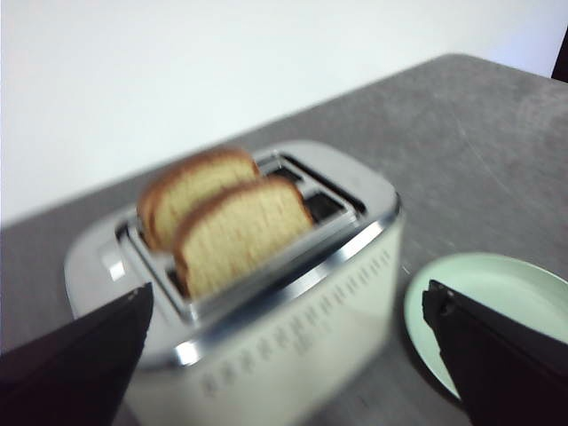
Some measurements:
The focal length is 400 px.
How far are the fingers' ends from the toaster at (293, 329)? Roughly is fine. Don't use digits.
Answer: sixteen centimetres
